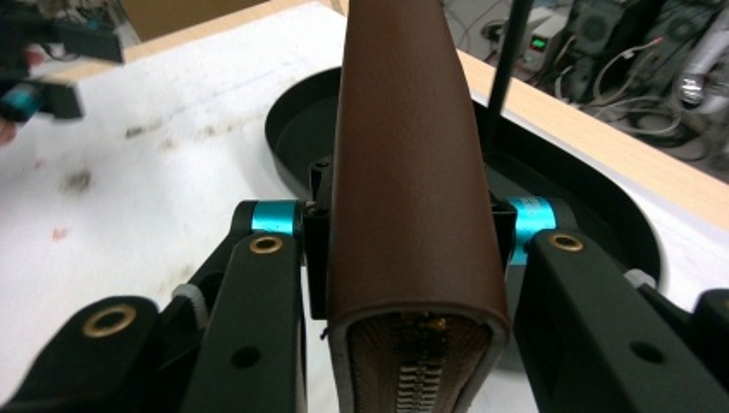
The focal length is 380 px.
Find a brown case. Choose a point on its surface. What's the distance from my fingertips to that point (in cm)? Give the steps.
Where the fingertips would meet: pixel (393, 228), depth ≈ 11.2 cm
Brown case: pixel (416, 307), depth ≈ 6.2 cm
Forward = object depth - fingertip depth = 6.2 - 11.2 = -5.0 cm
Right of the fingertips ≈ 0.0 cm
Down from the fingertips ≈ 1.0 cm
Distance = √(forward² + right² + down²) = √((-5.0)² + 0.0² + 1.0²) = 5.1 cm
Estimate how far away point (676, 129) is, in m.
1.296
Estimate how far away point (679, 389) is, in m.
0.045
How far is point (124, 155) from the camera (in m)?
0.327
